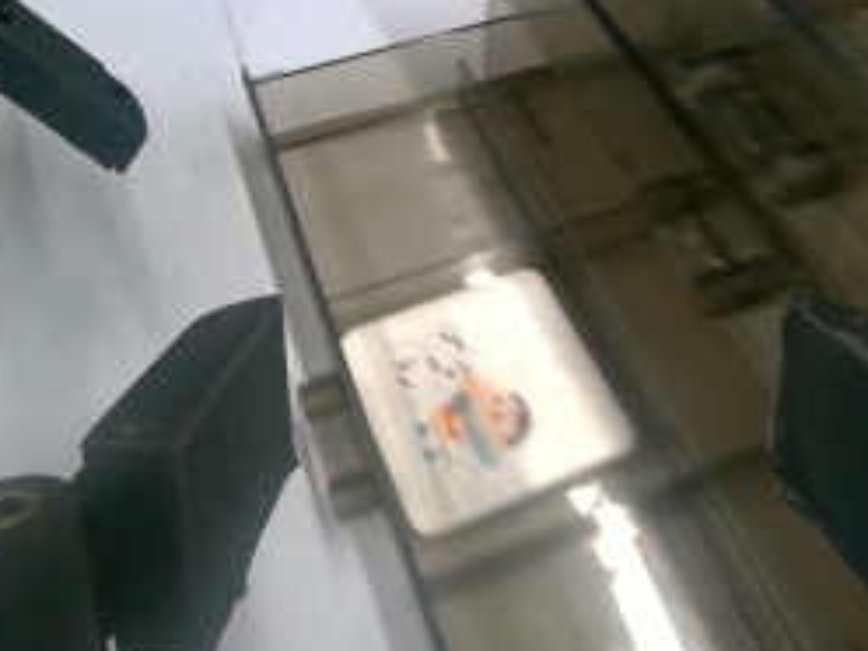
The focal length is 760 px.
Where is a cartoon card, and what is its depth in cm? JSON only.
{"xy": [495, 414], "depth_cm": 19.1}
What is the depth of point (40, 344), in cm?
19.9
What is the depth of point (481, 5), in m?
0.285
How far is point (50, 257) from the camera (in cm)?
21.4
